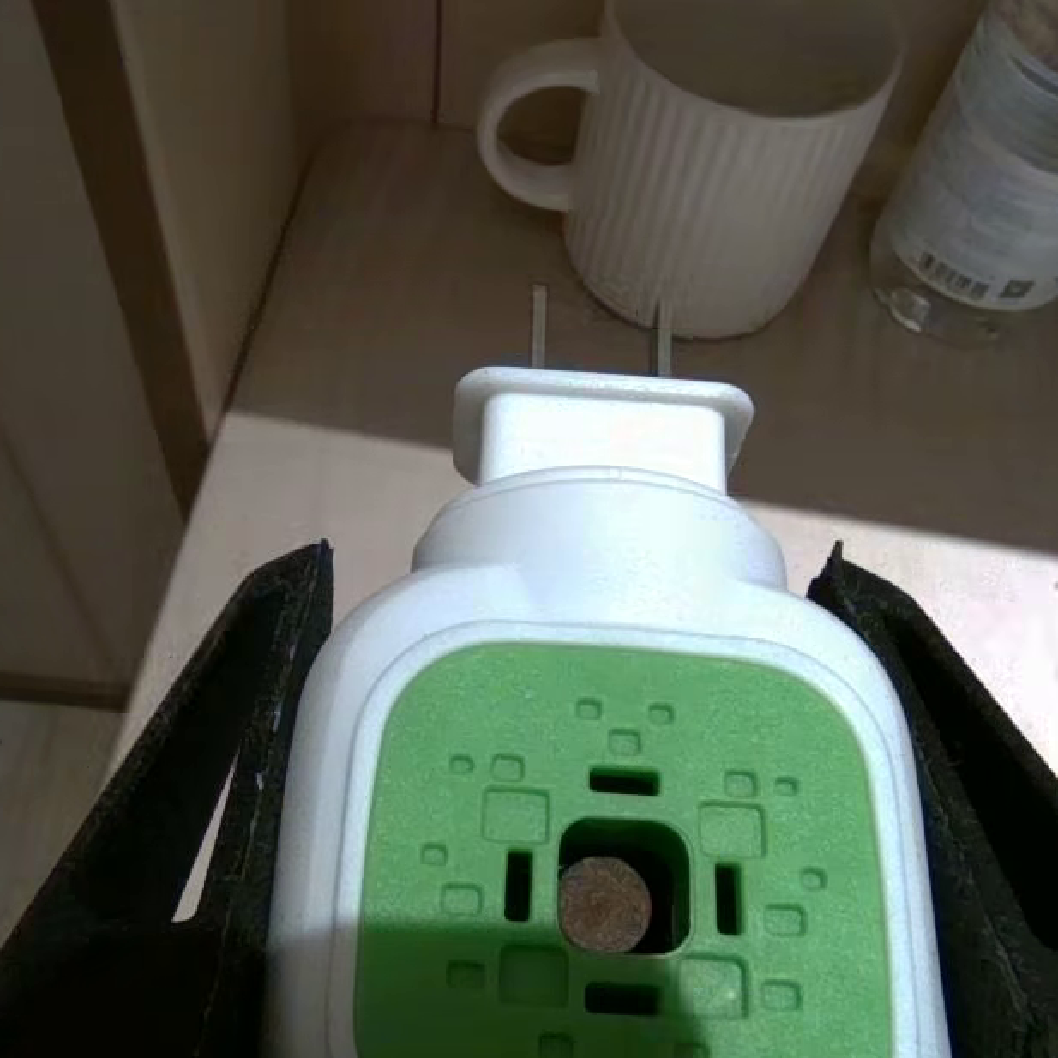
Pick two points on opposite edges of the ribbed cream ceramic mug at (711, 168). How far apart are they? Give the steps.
Real span ≈ 11.7 cm
Edges: (487, 168), (856, 168)
Span in the image = 856 - 487 = 369 px
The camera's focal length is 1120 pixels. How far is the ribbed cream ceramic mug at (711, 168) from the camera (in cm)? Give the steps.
Distance from the camera = focal length * real span / span in the image = 1120 * 11.7 / 369 = 35.5 cm
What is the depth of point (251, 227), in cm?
36.5
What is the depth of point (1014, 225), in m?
0.350
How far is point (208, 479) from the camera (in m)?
0.353
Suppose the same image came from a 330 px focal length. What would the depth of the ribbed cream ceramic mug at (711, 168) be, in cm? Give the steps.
Distance from the camera = focal length * real span / span in the image = 330 * 11.7 / 369 = 10.5 cm
